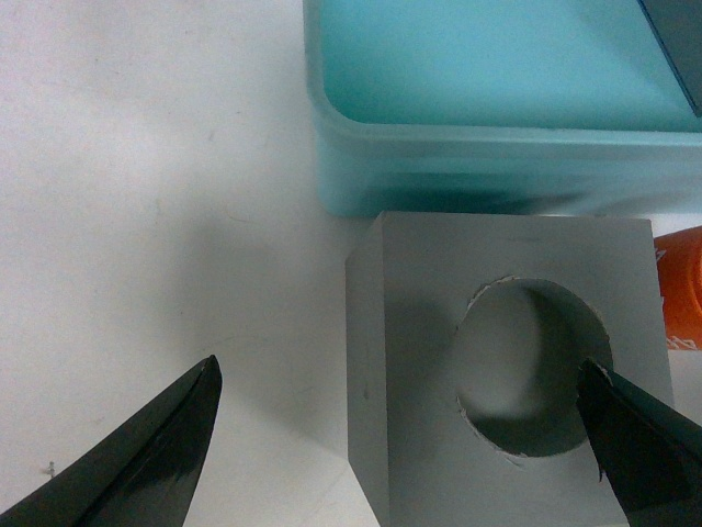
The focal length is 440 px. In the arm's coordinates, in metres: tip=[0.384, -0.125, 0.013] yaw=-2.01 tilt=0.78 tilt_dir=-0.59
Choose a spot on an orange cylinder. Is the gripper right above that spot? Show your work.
Orange cylinder: pixel (678, 249)
Going straight down, the gripper lands at: (378, 363)
Offset right in the image ≈ 0.100 m
Offset up in the image ≈ 0.038 m
Image right, in the arm's axes = (cos(yaw), sin(yaw)) = (cos(-2.01), sin(-2.01)) = (-0.425, -0.905)
Image up, in the arm's axes = (-sin(yaw), cos(yaw)) = (0.905, -0.425)
Move = offset right × image right + offset up × image up = 0.100 × (-0.425, -0.905) + 0.038 × (0.905, -0.425) = (-0.008, -0.107) m
New position = tip + move = (0.384, -0.125) + (-0.008, -0.107) = (0.376, -0.232) m
Length of the move = √((-0.008)² + (-0.107)²) = 0.107 m
Lined up (within 0.02 m)? 0.107 ≥ 0.02, so no
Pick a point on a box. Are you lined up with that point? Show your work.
Box: pixel (476, 312)
Going straight down, the gripper lands at: (378, 363)
Offset right in the image ≈ 0.029 m
Offset up in the image ≈ 0.015 m
Image right, in the arm's axes = (cos(yaw), sin(yaw)) = (cos(-2.01), sin(-2.01)) = (-0.425, -0.905)
Image up, in the arm's axes = (-sin(yaw), cos(yaw)) = (0.905, -0.425)
Move = offset right × image right + offset up × image up = 0.029 × (-0.425, -0.905) + 0.015 × (0.905, -0.425) = (0.001, -0.033) m
New position = tip + move = (0.384, -0.125) + (0.001, -0.033) = (0.385, -0.158) m
Length of the move = √(0.001² + (-0.033)²) = 0.033 m
Lined up (within 0.02 m)? 0.033 ≥ 0.02, so no
